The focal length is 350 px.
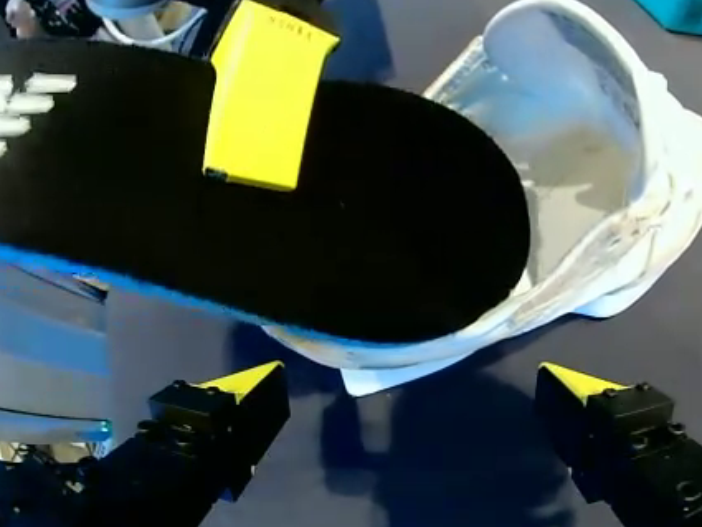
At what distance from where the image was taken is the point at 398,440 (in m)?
0.175

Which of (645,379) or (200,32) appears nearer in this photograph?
(200,32)

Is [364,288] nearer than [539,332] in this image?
Yes

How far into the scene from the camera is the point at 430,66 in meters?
0.256

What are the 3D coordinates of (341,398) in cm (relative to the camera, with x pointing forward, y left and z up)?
(19.1, 0.8, -7.8)

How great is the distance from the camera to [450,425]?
170mm

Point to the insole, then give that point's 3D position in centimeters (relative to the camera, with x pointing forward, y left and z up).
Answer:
(243, 208), at (6.7, 2.2, 1.0)

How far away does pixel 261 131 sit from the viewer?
0.218 feet

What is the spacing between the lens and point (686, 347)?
5.35 inches

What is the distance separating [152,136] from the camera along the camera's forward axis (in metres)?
0.058

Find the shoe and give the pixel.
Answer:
(605, 152)

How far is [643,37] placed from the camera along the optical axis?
210mm

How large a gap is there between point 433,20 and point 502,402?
13.35 inches

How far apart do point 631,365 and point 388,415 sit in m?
0.146

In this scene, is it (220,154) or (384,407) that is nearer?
(220,154)

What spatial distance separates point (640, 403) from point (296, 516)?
0.661 ft

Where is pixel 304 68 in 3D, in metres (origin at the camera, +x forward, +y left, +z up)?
(0.069, 0.012, 0.043)

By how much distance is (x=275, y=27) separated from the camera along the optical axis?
0.062m
